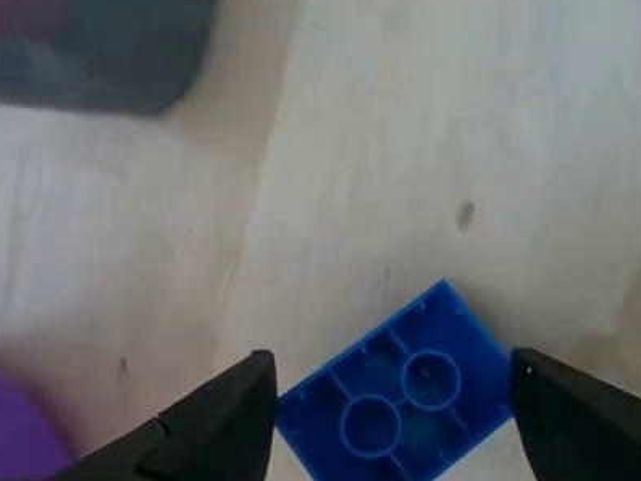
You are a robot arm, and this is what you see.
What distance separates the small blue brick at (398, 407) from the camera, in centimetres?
10.5 centimetres
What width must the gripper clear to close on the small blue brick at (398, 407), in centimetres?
3.0 centimetres
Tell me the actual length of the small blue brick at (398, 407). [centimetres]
4.5 centimetres
